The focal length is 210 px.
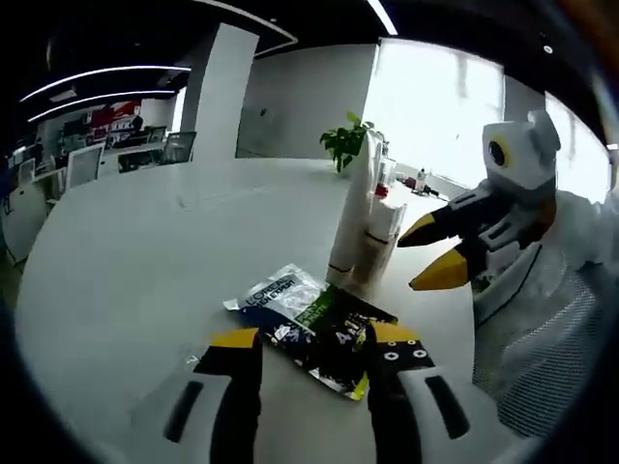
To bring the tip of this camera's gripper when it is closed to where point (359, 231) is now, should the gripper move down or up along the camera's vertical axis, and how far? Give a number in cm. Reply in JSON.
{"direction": "up", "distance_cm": 5.1}

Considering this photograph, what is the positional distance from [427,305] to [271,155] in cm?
330.0

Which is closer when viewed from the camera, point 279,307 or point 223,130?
point 279,307

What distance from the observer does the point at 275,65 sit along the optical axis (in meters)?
2.64

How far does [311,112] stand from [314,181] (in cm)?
234.3

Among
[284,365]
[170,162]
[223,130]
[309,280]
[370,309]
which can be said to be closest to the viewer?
[284,365]

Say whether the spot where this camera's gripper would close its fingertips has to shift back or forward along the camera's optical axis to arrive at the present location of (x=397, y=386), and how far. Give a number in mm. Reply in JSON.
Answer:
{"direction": "back", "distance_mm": 71}

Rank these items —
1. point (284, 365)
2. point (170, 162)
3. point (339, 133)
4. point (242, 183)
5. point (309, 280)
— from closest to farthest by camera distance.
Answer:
point (284, 365) < point (309, 280) < point (242, 183) < point (339, 133) < point (170, 162)

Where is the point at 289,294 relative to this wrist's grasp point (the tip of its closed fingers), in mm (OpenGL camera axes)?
(-24, -20, -101)

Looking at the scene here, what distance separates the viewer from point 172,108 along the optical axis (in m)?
3.85

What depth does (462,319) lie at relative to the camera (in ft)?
0.71

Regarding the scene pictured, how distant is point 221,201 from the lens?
446 millimetres

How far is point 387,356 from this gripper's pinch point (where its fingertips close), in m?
0.06

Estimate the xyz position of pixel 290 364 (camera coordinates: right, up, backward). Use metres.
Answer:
(-0.019, -0.114, -0.148)

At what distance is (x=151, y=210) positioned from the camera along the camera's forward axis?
1.124 feet

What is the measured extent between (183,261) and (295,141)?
2950 millimetres

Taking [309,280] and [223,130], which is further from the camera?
[223,130]

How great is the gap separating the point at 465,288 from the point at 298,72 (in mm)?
3472

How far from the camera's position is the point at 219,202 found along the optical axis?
1.439 ft

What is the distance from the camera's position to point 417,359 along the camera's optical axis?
6.6 centimetres

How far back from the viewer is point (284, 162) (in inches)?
45.35

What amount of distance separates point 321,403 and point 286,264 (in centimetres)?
19.0

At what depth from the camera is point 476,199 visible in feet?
0.50

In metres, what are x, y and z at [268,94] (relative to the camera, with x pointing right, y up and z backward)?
(-0.763, 2.355, -2.847)

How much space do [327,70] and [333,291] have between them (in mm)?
3165

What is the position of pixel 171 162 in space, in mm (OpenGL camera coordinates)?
(-1467, 721, -1657)

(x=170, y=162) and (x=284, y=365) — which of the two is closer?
(x=284, y=365)
